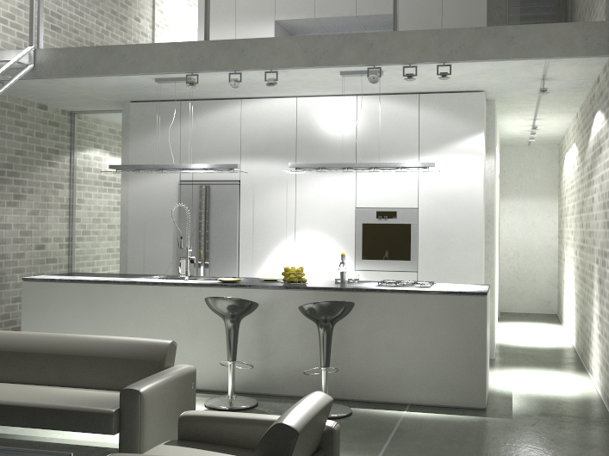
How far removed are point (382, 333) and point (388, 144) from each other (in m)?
2.64

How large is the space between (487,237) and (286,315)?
311cm

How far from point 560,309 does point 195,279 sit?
23.9 feet

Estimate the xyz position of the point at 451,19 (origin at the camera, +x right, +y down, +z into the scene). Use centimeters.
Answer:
(201, -286, 1035)

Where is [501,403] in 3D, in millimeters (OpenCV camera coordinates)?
(1698, 1515, 6562)

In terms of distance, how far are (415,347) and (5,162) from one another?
5345 mm

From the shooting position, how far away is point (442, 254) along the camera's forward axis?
8.28 meters

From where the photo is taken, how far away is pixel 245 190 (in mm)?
8877

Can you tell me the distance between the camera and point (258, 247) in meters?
8.83

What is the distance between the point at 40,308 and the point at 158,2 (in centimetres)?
672

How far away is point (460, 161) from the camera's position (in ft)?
27.0

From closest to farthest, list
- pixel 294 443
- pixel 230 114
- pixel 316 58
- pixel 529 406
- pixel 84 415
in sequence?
pixel 294 443 < pixel 84 415 < pixel 529 406 < pixel 316 58 < pixel 230 114

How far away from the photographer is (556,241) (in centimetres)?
1338

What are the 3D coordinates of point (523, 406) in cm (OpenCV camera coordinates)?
(186, 152, 647)

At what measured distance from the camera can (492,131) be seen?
345 inches

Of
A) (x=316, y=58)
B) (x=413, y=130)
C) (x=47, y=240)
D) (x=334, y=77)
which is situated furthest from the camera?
(x=47, y=240)

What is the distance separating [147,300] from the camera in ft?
23.3

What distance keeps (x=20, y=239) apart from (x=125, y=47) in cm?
298

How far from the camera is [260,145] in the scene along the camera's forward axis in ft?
29.0

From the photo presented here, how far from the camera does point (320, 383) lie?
6.69 metres

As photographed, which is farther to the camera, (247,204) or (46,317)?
(247,204)

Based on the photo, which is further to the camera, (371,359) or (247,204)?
(247,204)

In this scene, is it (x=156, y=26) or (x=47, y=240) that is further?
(x=156, y=26)
